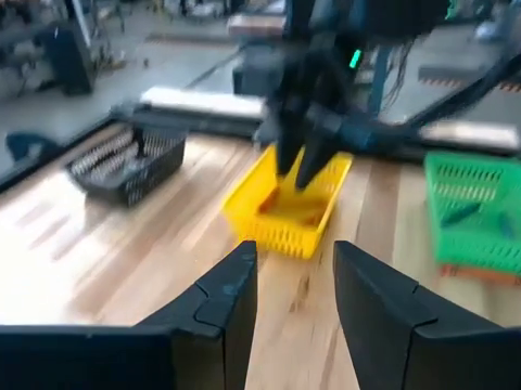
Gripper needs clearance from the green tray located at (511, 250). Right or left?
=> Left.
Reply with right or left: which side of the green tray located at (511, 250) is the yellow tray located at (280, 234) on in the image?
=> Left.
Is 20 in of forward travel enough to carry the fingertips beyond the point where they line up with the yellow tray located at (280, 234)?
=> Yes.
